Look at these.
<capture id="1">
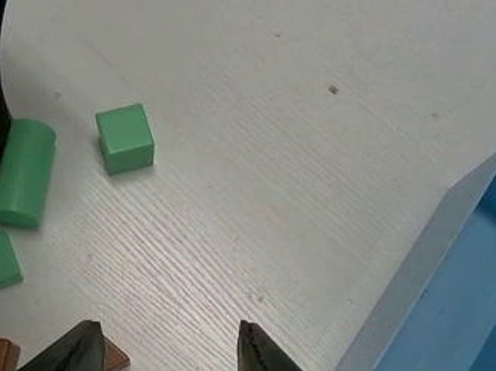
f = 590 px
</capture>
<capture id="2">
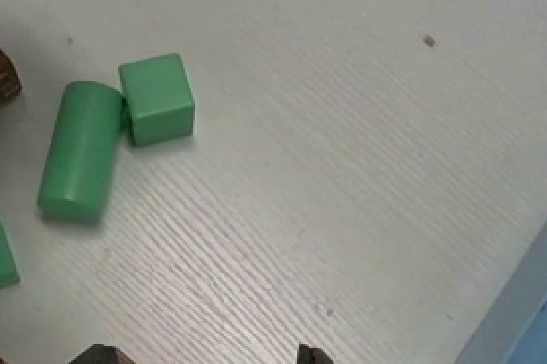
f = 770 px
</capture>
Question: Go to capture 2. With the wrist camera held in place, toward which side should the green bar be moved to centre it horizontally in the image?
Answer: right

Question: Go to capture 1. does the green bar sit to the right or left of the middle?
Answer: left

